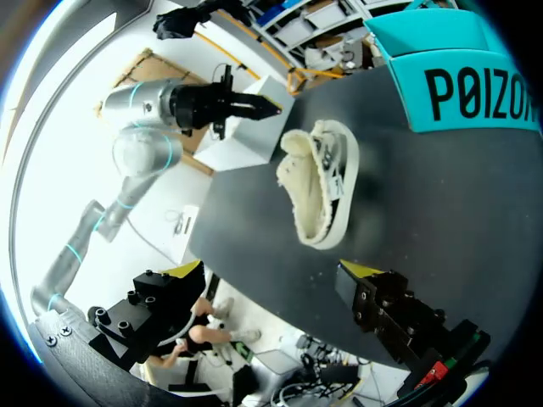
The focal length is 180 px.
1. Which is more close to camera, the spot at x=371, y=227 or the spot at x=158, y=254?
the spot at x=371, y=227
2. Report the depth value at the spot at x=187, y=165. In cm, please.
about 147.3 cm
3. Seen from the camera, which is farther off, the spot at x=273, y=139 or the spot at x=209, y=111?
the spot at x=273, y=139
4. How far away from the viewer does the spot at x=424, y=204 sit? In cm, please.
about 19.3 cm
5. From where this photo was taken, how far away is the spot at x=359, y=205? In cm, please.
about 27.8 cm
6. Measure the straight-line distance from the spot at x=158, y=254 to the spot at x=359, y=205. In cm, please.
about 163.4 cm
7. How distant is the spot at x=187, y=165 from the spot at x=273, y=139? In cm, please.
about 121.4 cm
